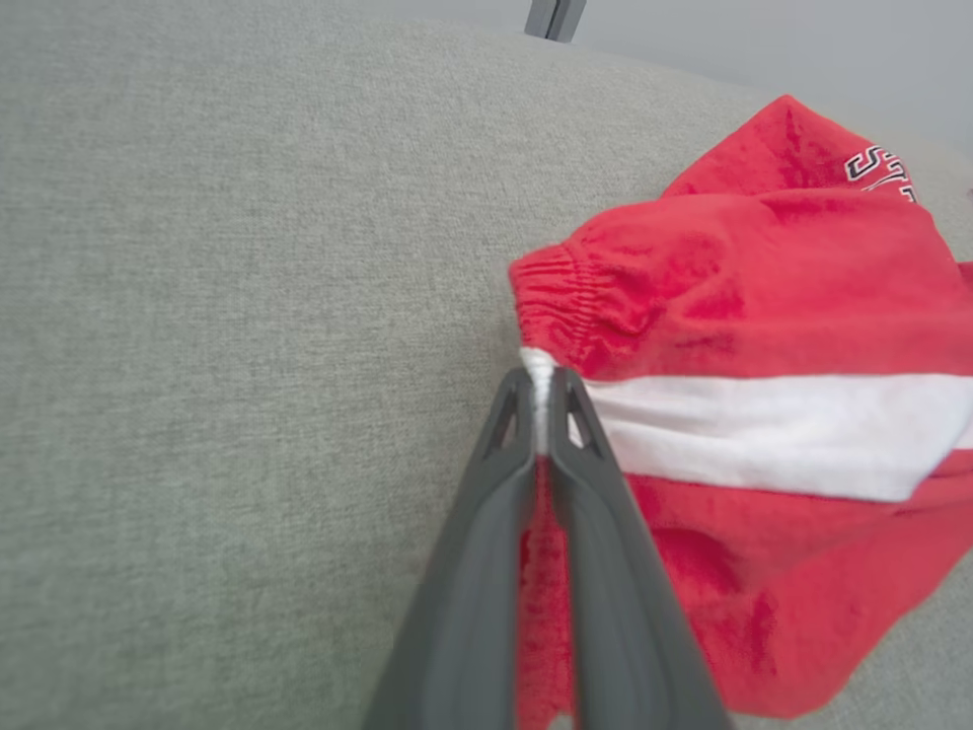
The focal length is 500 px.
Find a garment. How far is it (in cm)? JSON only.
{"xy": [836, 376], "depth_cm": 12.5}
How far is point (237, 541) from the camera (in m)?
0.109
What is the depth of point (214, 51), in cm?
20.5
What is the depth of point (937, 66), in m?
0.795
